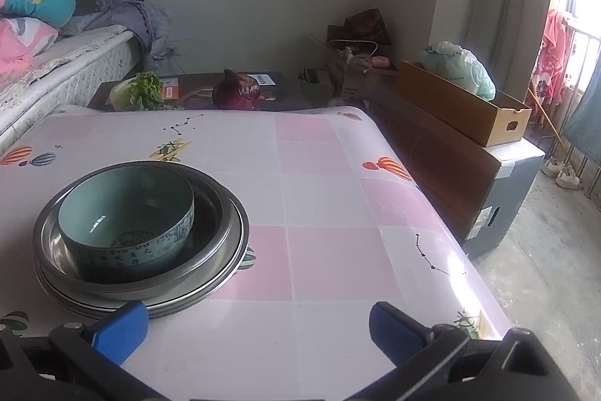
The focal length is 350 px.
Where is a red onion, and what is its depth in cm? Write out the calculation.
Location: (238, 91)
Opposite edges: (215, 85), (257, 99)
Apparent span = √((257 − 215)² + (99 − 85)²) = 44 px
Actual span ≈ 9.3 cm
Distance = focal length × actual span ÷ apparent span = 350 × 9.3 ÷ 44 = 74.0 cm
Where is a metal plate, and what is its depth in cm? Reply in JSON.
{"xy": [220, 268], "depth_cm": 26.2}
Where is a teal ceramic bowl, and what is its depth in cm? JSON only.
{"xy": [126, 221], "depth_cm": 31.5}
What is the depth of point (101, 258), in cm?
22.9
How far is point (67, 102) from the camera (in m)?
0.90
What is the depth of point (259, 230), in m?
0.36
